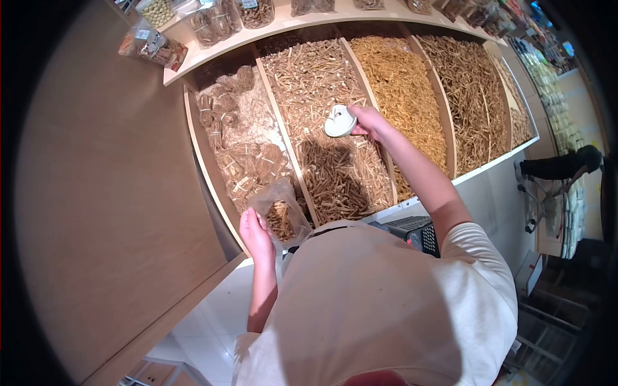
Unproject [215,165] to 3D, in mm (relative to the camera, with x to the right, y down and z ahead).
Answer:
(-338, -122, 590)

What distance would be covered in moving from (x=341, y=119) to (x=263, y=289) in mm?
513

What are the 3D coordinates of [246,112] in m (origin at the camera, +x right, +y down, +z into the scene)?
(-0.236, -0.302, 0.589)

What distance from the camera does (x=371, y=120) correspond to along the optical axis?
0.448 metres

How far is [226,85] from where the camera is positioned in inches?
19.77

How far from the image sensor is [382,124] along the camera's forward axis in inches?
17.20

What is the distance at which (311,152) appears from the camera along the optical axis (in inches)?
22.61

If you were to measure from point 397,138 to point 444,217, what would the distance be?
20.8cm

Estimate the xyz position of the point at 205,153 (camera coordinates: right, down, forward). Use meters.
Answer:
(-0.345, -0.152, 0.532)

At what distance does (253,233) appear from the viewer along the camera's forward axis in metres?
0.408

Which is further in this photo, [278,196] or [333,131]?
[278,196]

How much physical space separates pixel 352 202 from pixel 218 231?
1.415ft

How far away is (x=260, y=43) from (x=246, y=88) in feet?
0.552

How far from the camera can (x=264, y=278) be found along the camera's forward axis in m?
0.412

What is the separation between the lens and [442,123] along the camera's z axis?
60.2 centimetres

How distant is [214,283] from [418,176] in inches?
20.18

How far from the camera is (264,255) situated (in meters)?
0.412

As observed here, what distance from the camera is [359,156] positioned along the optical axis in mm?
606

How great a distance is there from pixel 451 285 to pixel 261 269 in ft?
1.217
